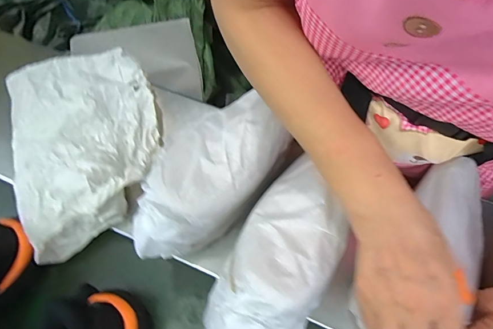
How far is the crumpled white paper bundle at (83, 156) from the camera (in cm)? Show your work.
Opposite edges: (62, 56), (62, 263)
Physical span ~ 32.1 cm
Apparent span = 263 - 56 = 207 px
Focal length ~ 340 px
Distance from the camera = focal length * physical span / apparent span = 340 * 32.1 / 207 = 52.7 cm
